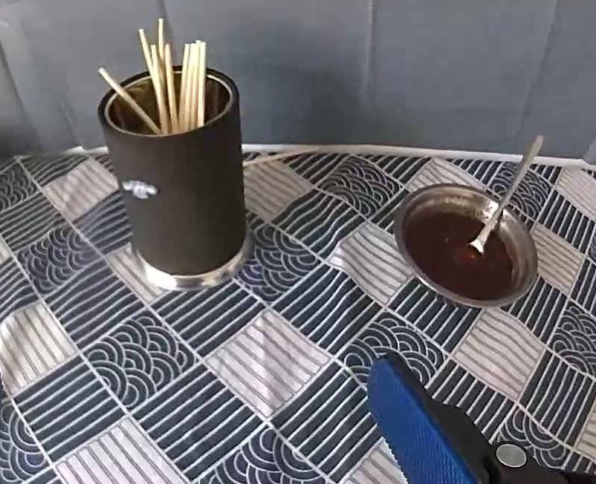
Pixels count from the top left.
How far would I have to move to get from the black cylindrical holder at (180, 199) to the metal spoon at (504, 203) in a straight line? Around 31.9 cm
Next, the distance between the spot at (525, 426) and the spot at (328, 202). Around 29.7 cm
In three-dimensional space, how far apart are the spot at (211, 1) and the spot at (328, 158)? Around 22.4 cm
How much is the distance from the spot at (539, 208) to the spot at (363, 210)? Around 22.9 cm
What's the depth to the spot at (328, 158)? Around 53.1 cm
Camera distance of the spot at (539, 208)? Around 50.1 cm
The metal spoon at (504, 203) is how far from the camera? Around 43.6 cm
